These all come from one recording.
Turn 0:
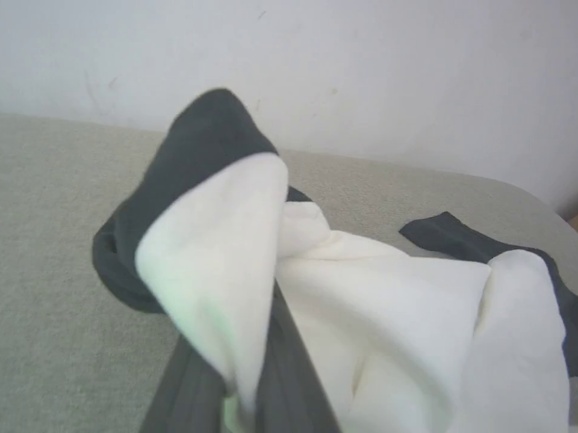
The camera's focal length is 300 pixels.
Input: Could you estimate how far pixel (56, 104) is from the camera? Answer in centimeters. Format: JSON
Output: {"estimate_cm": 42.6}
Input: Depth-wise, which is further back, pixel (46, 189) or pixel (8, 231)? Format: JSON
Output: {"estimate": "pixel (46, 189)"}
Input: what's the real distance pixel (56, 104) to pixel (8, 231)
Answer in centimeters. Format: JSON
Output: {"estimate_cm": 35.4}
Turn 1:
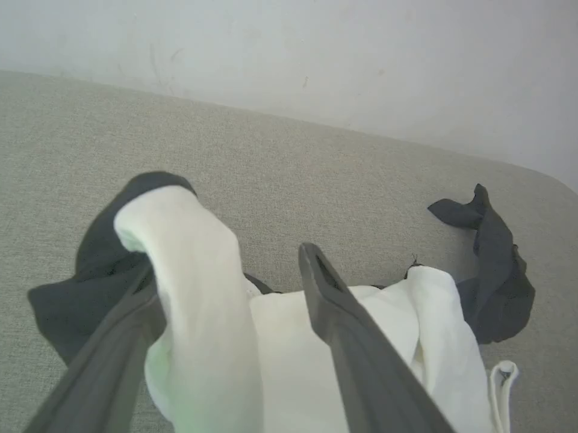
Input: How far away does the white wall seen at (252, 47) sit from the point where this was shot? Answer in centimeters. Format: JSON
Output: {"estimate_cm": 46.5}
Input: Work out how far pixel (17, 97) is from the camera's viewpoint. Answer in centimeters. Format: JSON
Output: {"estimate_cm": 28.9}
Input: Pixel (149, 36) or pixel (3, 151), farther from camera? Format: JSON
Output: {"estimate": "pixel (149, 36)"}
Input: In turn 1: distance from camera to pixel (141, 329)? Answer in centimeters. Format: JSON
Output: {"estimate_cm": 7.0}
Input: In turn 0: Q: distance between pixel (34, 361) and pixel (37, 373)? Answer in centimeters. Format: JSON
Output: {"estimate_cm": 0.7}
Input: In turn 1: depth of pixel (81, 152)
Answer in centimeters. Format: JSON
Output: {"estimate_cm": 26.3}
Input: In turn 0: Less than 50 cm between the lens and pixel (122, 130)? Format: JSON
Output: {"estimate": true}
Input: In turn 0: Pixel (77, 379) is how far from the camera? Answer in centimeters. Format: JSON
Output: {"estimate_cm": 14.5}
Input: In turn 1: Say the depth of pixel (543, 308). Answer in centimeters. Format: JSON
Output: {"estimate_cm": 33.2}
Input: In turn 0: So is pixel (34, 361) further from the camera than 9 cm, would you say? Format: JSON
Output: {"estimate": true}
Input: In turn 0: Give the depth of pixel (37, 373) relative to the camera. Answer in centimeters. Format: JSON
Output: {"estimate_cm": 14.0}
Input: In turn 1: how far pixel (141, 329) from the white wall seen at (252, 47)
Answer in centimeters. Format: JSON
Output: {"estimate_cm": 49.7}
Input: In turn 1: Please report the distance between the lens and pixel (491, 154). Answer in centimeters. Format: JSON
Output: {"estimate_cm": 72.1}
